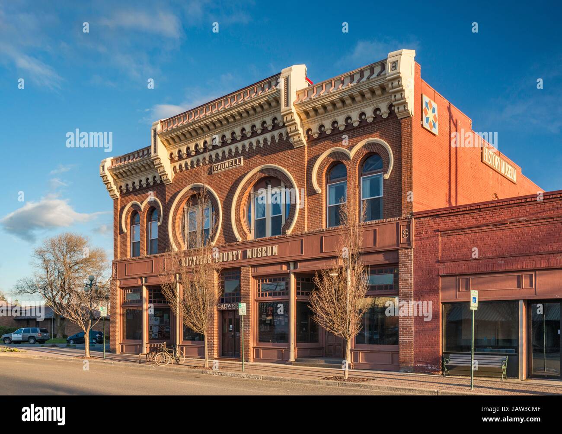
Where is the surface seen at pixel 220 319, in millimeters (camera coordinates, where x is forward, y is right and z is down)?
(28547, -2965, 5006)

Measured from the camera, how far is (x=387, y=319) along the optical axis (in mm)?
21672

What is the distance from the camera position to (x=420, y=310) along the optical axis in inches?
810

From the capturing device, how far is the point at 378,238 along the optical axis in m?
22.0

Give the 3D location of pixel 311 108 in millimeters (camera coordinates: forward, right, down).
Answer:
(24641, 1293, -4596)

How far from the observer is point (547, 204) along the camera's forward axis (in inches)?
712

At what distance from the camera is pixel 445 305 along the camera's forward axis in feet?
66.5

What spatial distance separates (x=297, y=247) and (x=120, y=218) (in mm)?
14965

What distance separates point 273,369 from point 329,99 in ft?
36.4

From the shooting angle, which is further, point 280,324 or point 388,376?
point 280,324

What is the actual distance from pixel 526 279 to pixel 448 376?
4.06 m

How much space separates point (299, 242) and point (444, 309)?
6.96 metres

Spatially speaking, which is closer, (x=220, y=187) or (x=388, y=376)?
(x=388, y=376)

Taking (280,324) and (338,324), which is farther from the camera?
(280,324)

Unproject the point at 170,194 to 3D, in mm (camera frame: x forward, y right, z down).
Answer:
(31812, -6028, -1220)

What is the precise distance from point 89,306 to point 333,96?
1846 cm

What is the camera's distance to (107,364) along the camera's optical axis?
28.0 m

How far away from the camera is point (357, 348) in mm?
22250

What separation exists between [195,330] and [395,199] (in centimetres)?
1047

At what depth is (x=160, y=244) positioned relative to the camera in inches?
1272
